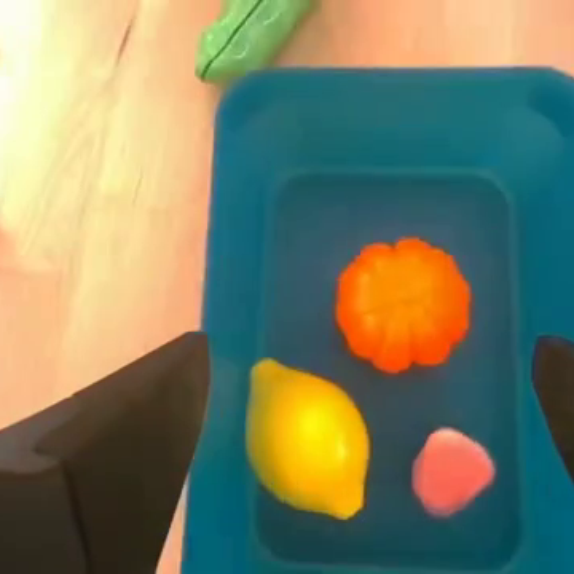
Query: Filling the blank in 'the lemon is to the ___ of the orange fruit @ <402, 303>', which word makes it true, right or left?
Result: left
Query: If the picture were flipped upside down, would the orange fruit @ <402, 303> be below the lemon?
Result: yes
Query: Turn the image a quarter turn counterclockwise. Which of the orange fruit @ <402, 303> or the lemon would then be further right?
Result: the lemon
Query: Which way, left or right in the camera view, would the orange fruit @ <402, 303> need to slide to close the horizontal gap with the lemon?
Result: left
